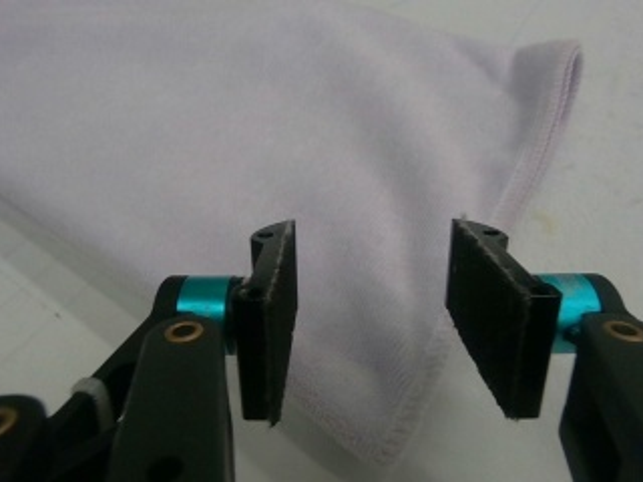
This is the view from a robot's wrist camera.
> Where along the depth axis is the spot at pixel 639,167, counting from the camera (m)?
0.170 m
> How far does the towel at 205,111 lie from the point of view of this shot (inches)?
8.4 in
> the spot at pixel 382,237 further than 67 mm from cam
yes
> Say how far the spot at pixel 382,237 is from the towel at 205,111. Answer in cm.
11.5 cm
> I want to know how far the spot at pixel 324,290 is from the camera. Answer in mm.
146 mm
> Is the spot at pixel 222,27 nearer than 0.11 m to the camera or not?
no
